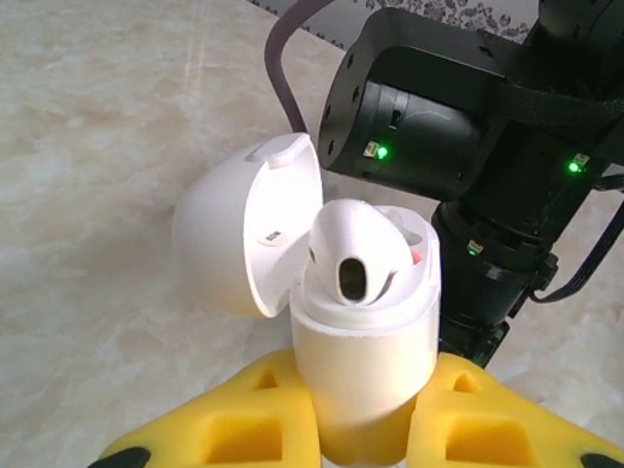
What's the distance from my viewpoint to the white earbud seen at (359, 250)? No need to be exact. Approx. 7 cm
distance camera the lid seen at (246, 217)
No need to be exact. Approx. 7 cm
